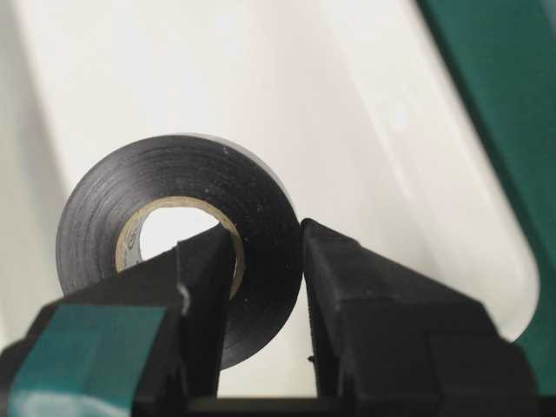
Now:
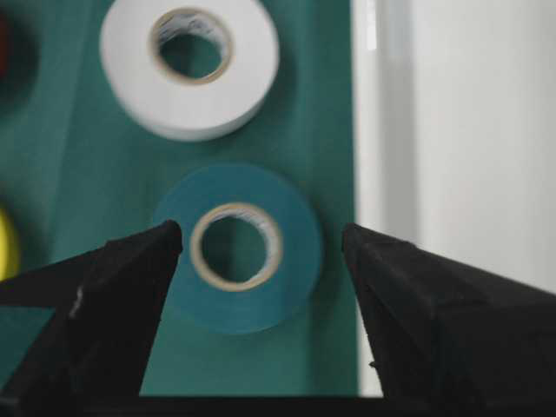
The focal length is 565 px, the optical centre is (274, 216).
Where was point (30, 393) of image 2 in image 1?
on the gripper
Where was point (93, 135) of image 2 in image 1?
out of view
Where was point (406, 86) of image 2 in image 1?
[23, 87]
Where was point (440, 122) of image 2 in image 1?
[68, 106]
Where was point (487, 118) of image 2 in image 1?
[114, 85]
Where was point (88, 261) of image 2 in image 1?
on the gripper
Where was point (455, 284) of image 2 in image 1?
on the gripper
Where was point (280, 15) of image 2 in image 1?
out of view
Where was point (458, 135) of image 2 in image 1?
[89, 112]
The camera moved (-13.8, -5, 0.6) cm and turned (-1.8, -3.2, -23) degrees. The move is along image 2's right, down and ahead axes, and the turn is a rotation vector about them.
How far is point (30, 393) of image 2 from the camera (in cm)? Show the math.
Same point in image 1: it moves with the camera, so can't triangulate
Depth by eye: about 7.8 cm
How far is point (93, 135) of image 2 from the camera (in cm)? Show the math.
Same point in image 1: out of view, so can't triangulate
Depth by eye: about 25.3 cm
